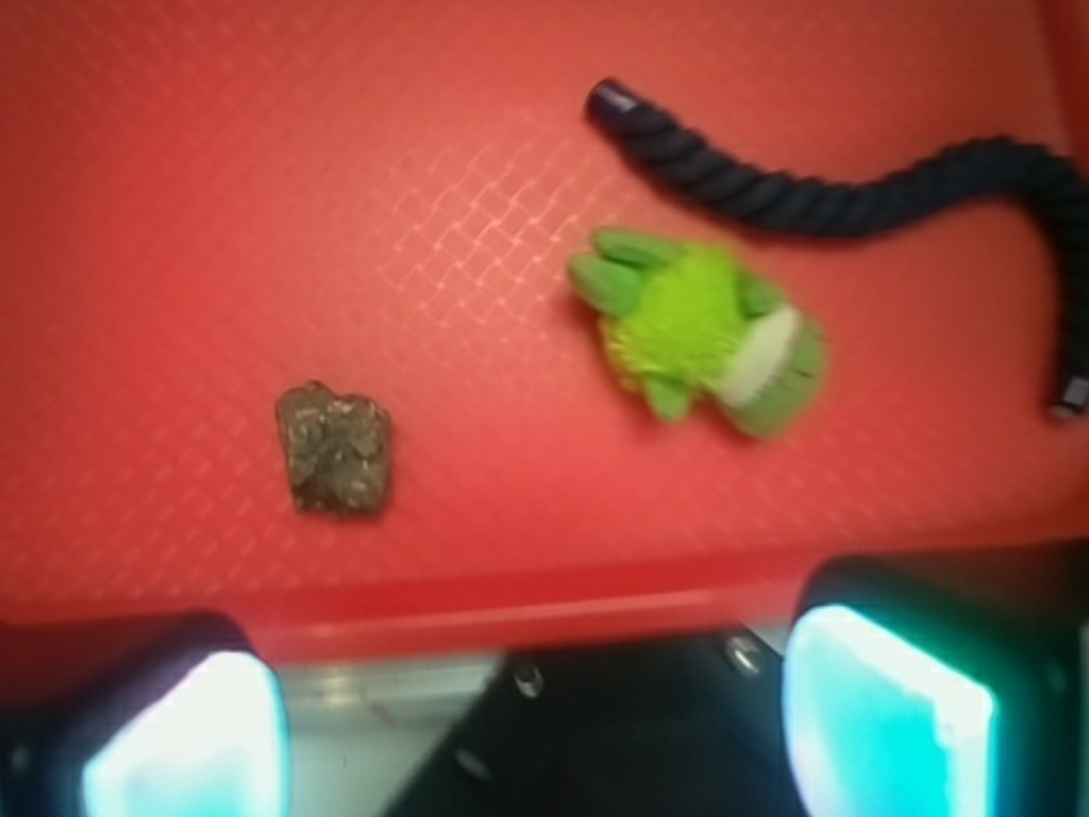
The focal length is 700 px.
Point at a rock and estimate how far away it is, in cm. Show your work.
Location: (335, 434)
Opposite edges: (330, 512), (334, 392)
Span in the image = sqrt((334 - 330)^2 + (512 - 392)^2) = 120 px
True span: about 3.3 cm
Depth = focal length * true span / span in the image = 700 * 3.3 / 120 = 19.2 cm
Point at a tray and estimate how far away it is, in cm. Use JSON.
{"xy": [243, 148], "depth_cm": 20.4}
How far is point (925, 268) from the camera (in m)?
0.216
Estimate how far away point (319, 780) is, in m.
0.196
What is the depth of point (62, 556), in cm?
19.3
